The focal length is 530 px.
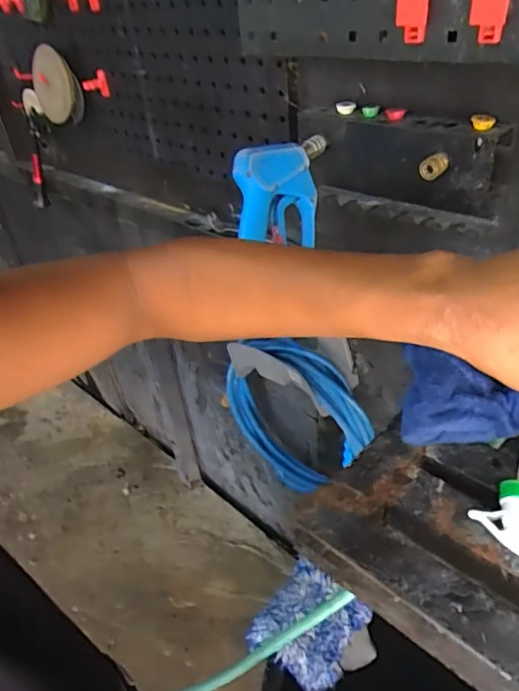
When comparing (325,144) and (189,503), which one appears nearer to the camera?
(325,144)

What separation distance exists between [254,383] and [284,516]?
601mm

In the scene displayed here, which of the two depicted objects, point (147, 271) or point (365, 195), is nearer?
point (147, 271)

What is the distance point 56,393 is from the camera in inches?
102.05

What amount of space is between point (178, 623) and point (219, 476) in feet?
1.634

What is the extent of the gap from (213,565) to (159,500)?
33.4 centimetres

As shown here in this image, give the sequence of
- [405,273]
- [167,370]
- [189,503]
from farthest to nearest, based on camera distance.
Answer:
[189,503] > [167,370] > [405,273]

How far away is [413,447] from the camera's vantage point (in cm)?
54.6

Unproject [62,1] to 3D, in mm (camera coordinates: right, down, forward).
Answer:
(-407, -711, 1094)

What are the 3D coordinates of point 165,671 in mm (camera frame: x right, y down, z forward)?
(-265, 918, 1493)

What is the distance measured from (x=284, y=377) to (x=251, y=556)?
0.969 m

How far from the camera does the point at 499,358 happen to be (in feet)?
0.885

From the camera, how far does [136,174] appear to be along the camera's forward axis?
126.5 centimetres

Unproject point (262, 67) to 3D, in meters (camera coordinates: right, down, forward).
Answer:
(0.004, -0.427, 0.814)

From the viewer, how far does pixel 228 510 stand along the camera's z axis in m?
1.874

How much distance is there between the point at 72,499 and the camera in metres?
2.005

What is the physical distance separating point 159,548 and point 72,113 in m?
1.350

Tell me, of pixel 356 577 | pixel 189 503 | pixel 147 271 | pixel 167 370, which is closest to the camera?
pixel 147 271

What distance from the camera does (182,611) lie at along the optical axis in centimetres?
163.0

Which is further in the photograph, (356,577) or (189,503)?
(189,503)

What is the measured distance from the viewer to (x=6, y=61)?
144.2 cm

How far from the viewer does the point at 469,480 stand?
0.512m

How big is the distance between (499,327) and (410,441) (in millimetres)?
287
